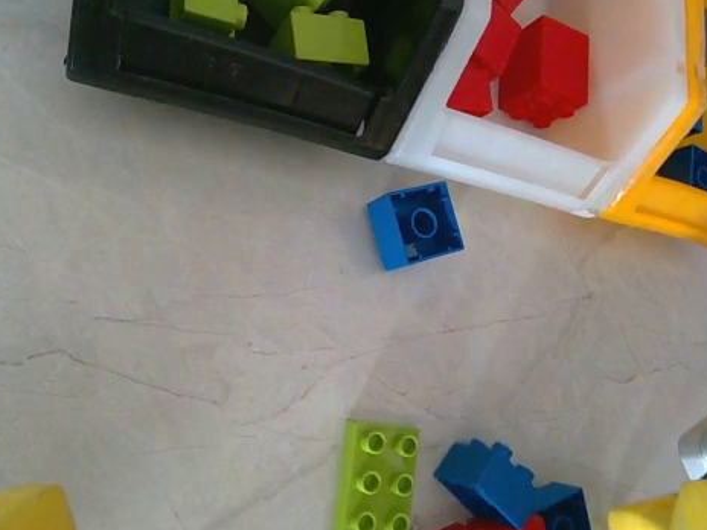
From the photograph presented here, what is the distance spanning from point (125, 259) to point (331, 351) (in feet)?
0.296

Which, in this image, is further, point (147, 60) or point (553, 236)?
point (553, 236)

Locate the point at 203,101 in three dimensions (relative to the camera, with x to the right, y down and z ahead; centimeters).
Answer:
(-5.3, -5.8, 21.6)

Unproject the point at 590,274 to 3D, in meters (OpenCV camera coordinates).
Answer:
(0.132, 0.006, 0.331)

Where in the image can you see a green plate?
(375, 500)

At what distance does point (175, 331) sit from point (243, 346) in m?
0.027

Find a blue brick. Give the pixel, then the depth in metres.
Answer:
[415,223], 0.264 metres

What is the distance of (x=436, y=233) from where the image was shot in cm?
26.5

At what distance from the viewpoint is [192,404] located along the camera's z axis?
0.744ft

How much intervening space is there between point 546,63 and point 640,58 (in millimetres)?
43

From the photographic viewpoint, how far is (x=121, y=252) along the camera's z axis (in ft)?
0.734

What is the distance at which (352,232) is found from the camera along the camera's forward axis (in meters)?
0.268

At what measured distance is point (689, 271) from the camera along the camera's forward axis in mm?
370

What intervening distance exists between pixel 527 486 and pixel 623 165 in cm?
15.4

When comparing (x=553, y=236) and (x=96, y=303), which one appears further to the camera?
(x=553, y=236)

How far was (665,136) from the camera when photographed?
0.270 metres

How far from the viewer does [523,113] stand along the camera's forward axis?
307 millimetres

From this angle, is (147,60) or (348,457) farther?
(348,457)

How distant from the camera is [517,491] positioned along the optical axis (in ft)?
0.822
